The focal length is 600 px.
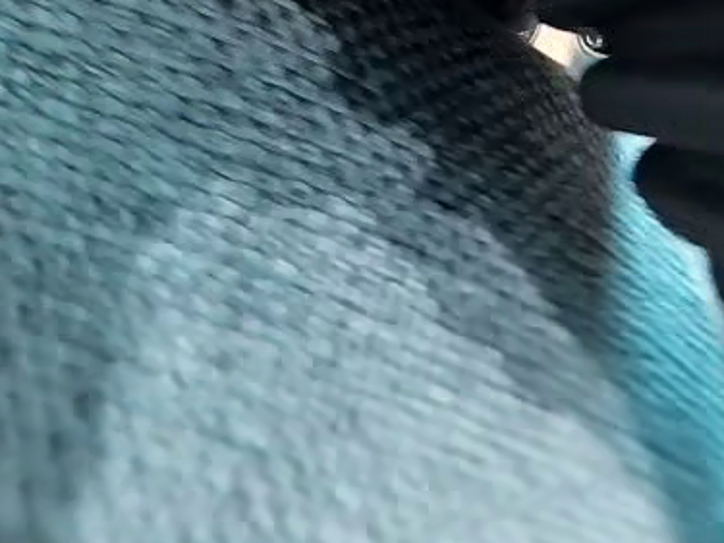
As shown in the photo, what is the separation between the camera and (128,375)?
0.096m

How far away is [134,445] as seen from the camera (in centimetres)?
9.1

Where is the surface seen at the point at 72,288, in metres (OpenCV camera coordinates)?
(-0.042, 0.003, 0.101)

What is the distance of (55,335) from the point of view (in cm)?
9.6

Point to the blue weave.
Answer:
[230,358]

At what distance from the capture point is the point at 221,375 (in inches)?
3.97

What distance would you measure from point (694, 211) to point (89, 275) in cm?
9.0

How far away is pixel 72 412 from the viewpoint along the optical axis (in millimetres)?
91

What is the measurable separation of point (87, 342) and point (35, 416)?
0.039 ft

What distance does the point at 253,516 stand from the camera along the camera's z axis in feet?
0.303

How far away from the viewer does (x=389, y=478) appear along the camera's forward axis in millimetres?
103

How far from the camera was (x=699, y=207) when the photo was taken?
75 millimetres

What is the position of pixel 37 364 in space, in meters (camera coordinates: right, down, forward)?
(-0.044, 0.013, 0.093)
